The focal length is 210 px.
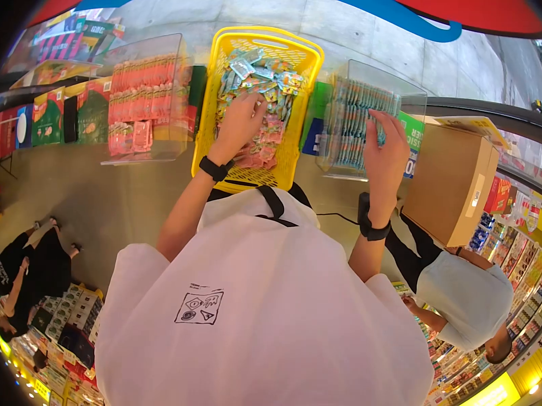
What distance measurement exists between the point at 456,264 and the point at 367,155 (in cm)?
110.9

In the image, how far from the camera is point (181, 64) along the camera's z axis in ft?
1.281

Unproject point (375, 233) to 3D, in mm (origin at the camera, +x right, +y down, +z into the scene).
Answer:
(189, 55, 339)

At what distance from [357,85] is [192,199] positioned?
490 mm

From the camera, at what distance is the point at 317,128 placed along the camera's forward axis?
545 mm

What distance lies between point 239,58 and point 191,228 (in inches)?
21.03

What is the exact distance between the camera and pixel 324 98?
1.671 feet

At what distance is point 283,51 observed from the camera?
0.524 metres

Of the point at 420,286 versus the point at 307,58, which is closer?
the point at 307,58

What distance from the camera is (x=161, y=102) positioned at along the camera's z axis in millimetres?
419

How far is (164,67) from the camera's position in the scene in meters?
0.381

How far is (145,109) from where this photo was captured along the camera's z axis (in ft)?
1.384

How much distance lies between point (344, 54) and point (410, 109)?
29.51 inches

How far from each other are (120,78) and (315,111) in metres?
0.555

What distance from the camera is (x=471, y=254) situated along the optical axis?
74.0 centimetres

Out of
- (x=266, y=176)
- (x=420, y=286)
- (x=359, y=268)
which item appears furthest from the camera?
(x=420, y=286)

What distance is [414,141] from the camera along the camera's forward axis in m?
0.585

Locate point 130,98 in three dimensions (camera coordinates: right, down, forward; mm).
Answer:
(-377, -279, 407)

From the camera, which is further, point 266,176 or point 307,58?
point 266,176

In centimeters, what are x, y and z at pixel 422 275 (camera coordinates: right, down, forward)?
(89.7, 42.9, 94.0)

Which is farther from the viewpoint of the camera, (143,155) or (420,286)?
(420,286)

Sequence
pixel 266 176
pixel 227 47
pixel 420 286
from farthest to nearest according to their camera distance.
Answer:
pixel 420 286
pixel 266 176
pixel 227 47

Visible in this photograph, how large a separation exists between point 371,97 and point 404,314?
0.525 metres
